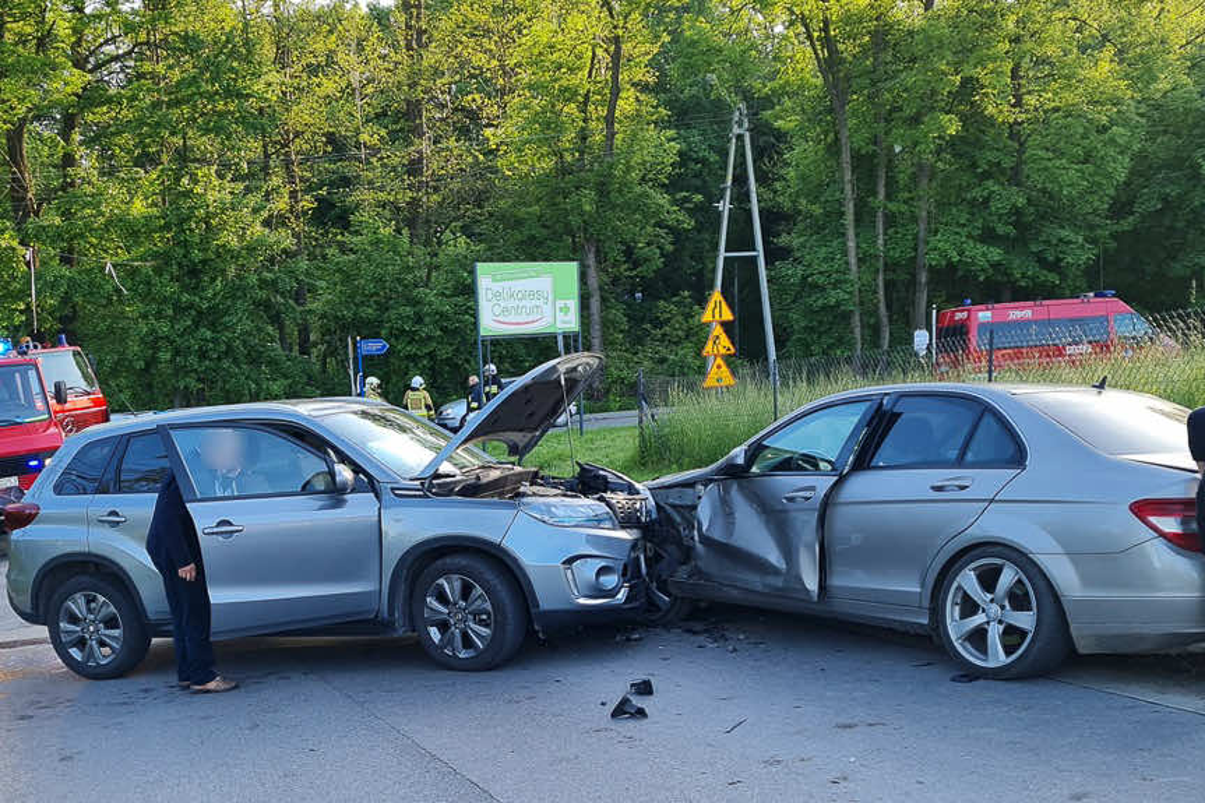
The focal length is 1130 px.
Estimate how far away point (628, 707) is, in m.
5.734
